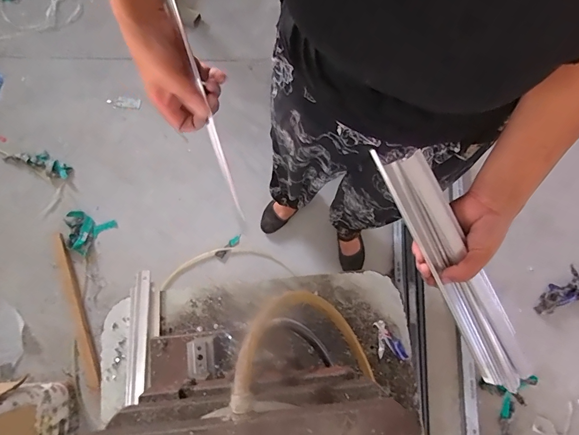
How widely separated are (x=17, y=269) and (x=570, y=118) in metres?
1.664

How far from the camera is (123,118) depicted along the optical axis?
1.504m

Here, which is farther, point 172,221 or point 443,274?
point 172,221

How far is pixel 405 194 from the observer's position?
1.463 feet

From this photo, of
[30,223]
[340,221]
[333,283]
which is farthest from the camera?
[30,223]

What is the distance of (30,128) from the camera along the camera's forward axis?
150.4cm

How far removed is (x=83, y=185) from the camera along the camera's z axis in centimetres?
145.4

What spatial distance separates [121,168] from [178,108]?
1167 millimetres

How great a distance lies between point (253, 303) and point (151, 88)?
0.300 metres

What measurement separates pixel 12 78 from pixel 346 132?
165.1 centimetres

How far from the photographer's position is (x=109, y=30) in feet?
5.247

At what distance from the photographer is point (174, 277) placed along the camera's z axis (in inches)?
54.05

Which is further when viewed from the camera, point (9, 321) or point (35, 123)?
point (35, 123)

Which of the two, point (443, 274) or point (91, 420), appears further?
point (91, 420)

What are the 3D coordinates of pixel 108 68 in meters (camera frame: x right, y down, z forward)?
(-0.763, -0.625, 1.556)

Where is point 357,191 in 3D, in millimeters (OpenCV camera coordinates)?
(155, -59, 838)

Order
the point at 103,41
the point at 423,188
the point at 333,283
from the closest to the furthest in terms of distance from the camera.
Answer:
the point at 423,188 → the point at 333,283 → the point at 103,41

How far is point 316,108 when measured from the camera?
1.694 ft

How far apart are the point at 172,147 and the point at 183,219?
316 millimetres

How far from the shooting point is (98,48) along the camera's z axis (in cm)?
158.5

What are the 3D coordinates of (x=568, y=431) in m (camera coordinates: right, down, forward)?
(0.990, 0.760, 1.311)

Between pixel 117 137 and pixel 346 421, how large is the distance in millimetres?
1516

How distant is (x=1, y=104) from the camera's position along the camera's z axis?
1510 millimetres
